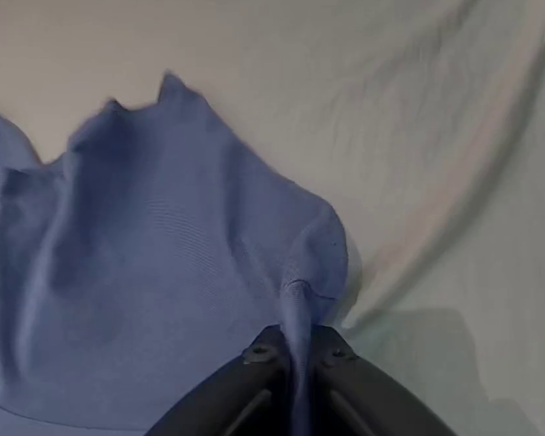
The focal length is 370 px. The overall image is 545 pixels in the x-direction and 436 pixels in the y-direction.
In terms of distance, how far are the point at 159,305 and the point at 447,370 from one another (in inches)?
5.14

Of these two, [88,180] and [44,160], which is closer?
[88,180]

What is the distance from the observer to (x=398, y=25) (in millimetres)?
278

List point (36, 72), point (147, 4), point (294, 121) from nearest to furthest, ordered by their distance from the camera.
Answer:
point (294, 121) → point (36, 72) → point (147, 4)

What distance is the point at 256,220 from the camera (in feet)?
0.594

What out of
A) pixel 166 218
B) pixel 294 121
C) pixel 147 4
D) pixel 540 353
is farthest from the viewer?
pixel 147 4

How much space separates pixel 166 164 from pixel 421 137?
0.150 metres

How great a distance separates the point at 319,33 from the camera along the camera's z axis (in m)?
0.286

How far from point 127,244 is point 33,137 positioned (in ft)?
0.560

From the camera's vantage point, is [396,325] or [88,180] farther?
[88,180]

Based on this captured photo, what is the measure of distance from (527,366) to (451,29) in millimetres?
269

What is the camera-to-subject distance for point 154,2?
1.290 feet

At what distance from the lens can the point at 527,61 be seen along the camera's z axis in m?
0.228

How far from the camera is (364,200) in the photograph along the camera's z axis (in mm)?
186

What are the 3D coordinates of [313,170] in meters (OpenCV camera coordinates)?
(0.022, -0.026, 0.202)

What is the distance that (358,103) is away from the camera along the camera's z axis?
0.228 meters

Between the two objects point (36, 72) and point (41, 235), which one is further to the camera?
point (36, 72)

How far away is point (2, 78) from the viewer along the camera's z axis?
14.25 inches

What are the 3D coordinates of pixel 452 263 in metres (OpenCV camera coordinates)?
(0.082, 0.023, 0.158)

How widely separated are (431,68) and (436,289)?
0.558 ft

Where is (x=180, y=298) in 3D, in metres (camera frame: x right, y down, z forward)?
(-0.043, 0.038, 0.170)

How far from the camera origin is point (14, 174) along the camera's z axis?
218 mm
